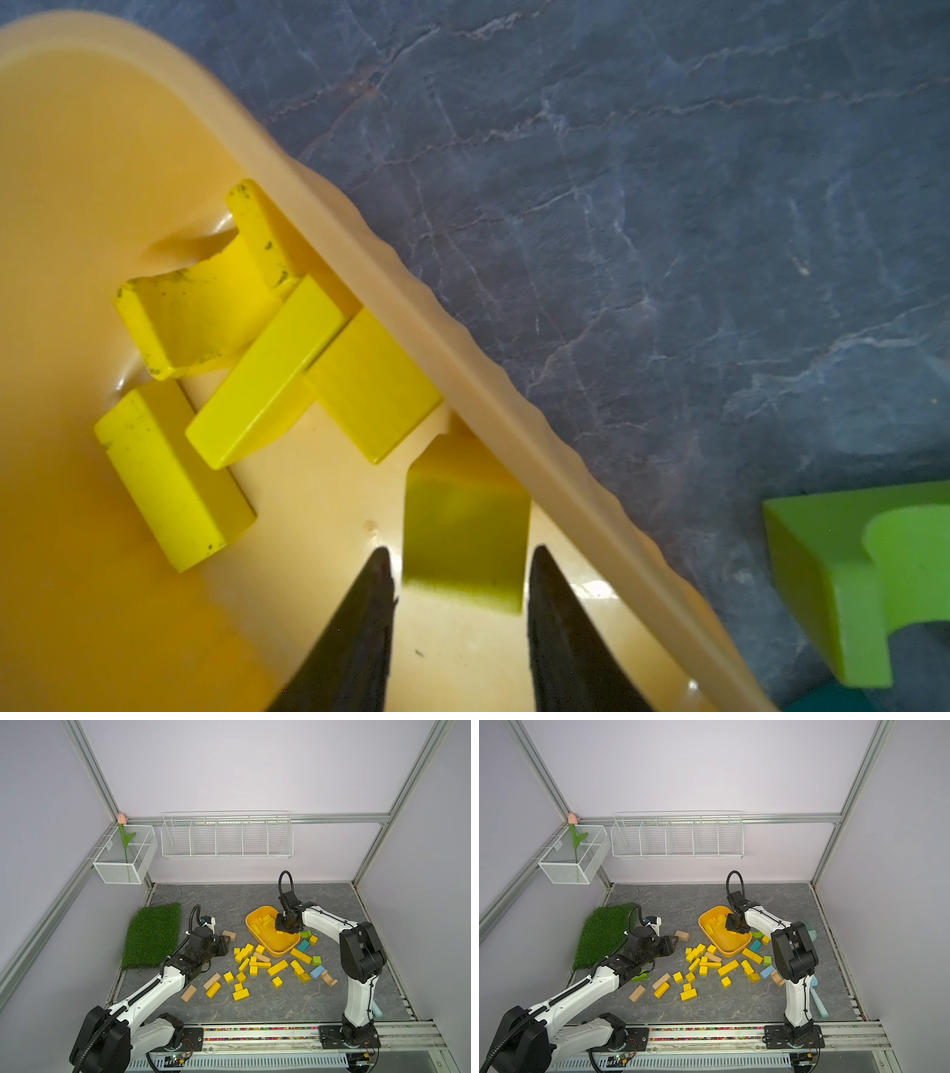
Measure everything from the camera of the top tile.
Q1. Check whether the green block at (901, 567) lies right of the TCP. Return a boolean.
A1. True

